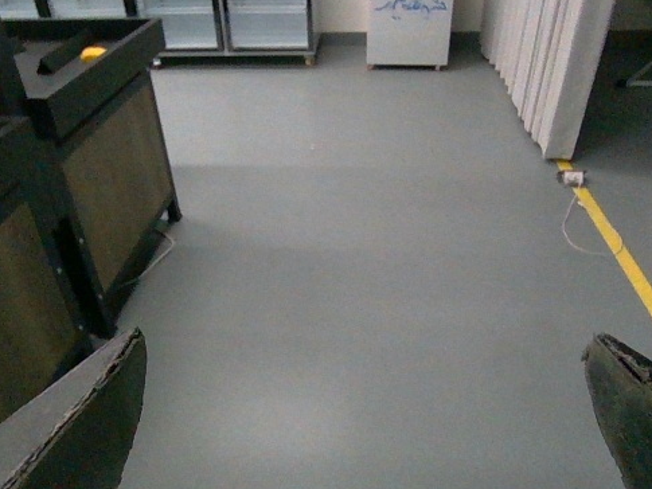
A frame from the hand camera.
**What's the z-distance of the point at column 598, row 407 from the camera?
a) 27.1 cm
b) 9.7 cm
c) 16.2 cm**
b

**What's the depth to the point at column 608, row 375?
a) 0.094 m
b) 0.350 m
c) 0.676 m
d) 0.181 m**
a

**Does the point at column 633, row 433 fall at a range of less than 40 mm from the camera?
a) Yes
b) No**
b

